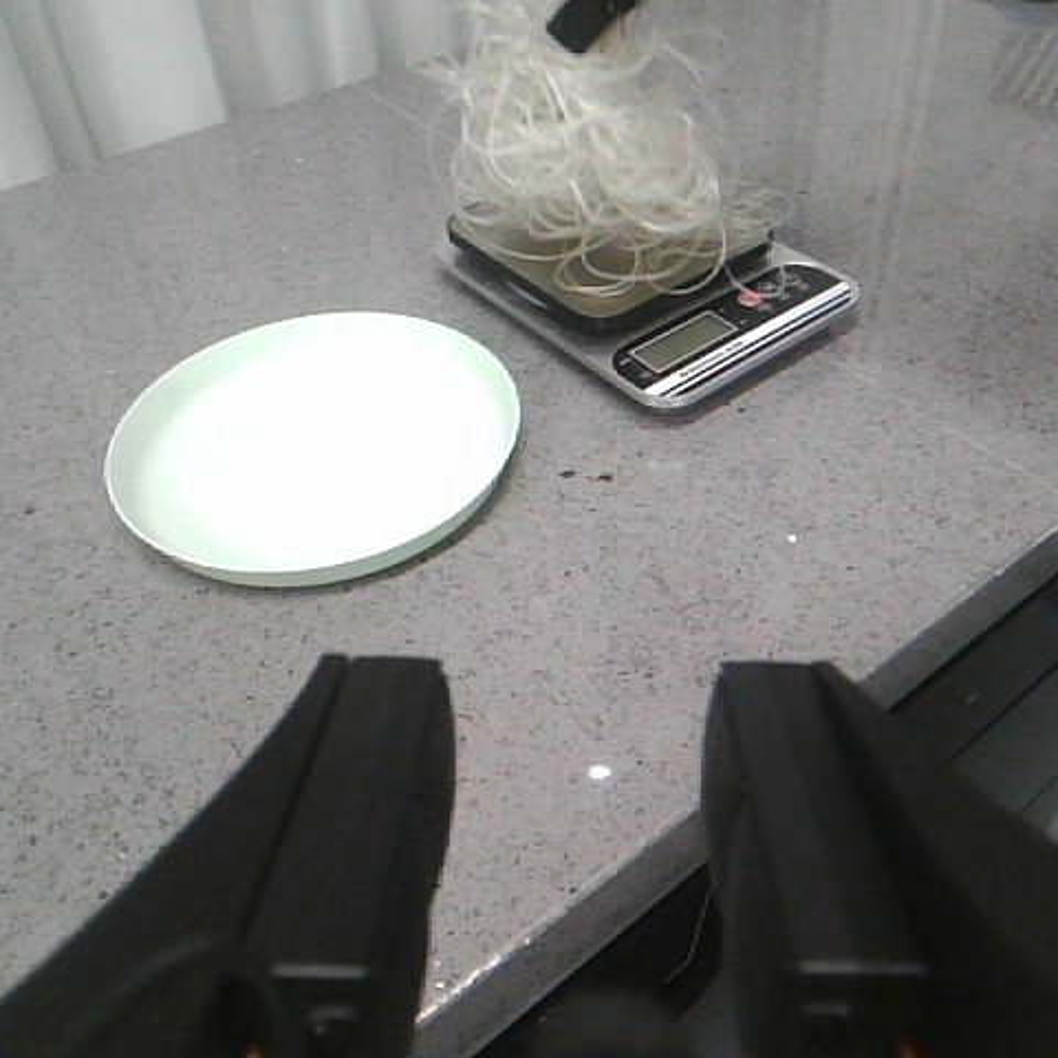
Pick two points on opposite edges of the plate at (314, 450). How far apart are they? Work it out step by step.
Real span ≈ 17.9 cm
Opposite edges: (108, 494), (516, 406)
Apparent span = sqrt((516 - 108)^2 + (494 - 406)^2) = 417 px
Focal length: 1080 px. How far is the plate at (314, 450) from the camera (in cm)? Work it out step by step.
Depth = focal length * real span / apparent span = 1080 * 17.9 / 417 = 46.4 cm
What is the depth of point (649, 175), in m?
0.513
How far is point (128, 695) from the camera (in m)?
0.406
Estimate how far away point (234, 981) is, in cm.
7.4
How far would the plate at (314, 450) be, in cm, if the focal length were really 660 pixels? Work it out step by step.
Depth = focal length * real span / apparent span = 660 * 17.9 / 417 = 28.3 cm
